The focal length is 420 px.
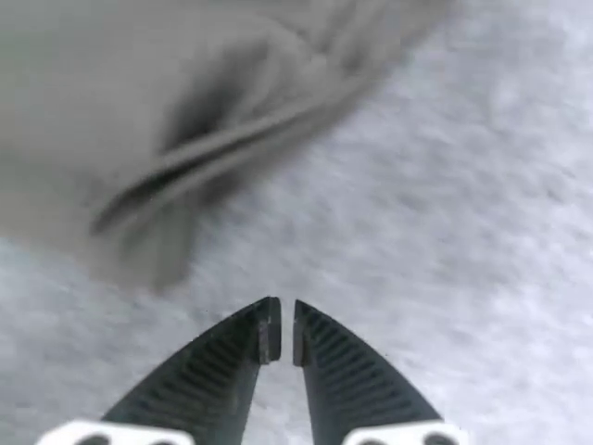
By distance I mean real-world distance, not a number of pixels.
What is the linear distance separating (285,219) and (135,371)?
7.3 centimetres

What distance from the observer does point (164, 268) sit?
0.133 meters

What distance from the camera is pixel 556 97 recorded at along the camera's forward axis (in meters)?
0.141

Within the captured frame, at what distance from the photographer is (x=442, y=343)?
163 millimetres

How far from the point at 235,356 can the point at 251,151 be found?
61 millimetres

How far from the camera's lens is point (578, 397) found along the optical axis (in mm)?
187

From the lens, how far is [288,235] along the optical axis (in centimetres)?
13.8

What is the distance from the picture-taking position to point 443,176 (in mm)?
142

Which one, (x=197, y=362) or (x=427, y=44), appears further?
(x=427, y=44)

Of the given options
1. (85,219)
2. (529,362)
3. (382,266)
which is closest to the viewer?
(85,219)

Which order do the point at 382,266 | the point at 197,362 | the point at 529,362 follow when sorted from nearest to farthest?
the point at 197,362, the point at 382,266, the point at 529,362

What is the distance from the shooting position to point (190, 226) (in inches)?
5.15

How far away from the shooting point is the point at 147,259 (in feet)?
0.431

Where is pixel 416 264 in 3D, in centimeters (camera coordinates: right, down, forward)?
(4.0, 1.5, 15.0)

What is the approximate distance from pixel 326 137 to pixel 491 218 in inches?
2.68

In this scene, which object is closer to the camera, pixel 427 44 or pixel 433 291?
pixel 427 44

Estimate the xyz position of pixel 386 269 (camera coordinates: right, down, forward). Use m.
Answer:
(0.029, 0.016, 0.148)

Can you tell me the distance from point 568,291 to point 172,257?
151mm

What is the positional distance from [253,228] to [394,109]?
0.192 feet

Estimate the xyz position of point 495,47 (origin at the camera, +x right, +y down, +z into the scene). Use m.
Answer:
(0.060, -0.055, 0.132)

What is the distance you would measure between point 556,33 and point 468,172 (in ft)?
0.168

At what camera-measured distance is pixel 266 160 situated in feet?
0.424
